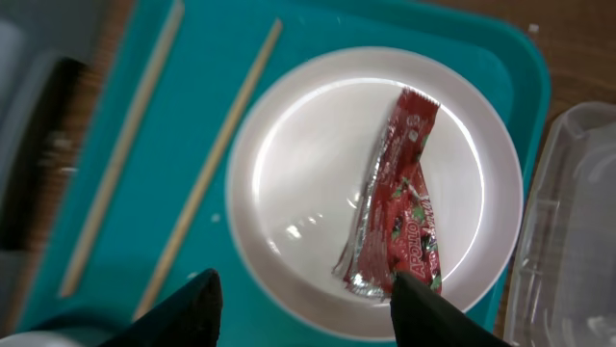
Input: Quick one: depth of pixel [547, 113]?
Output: 19.8 cm or so.
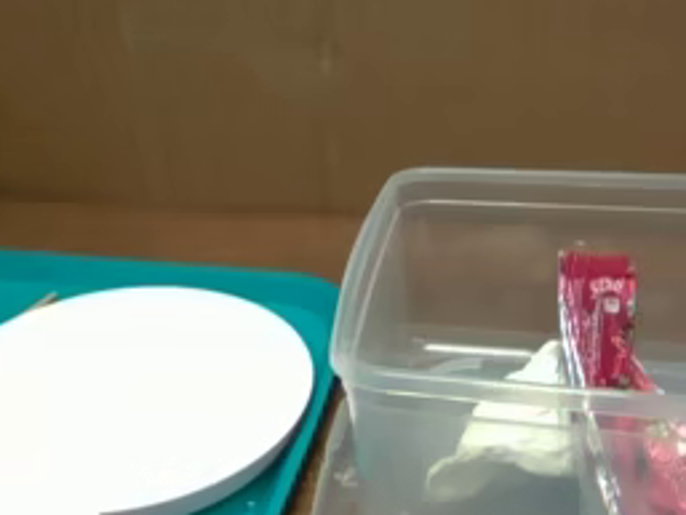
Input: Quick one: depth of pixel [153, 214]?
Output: 65.5 cm or so.
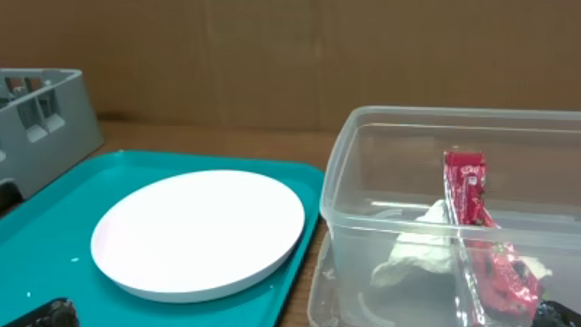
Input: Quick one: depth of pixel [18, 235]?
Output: 45.6 cm or so.
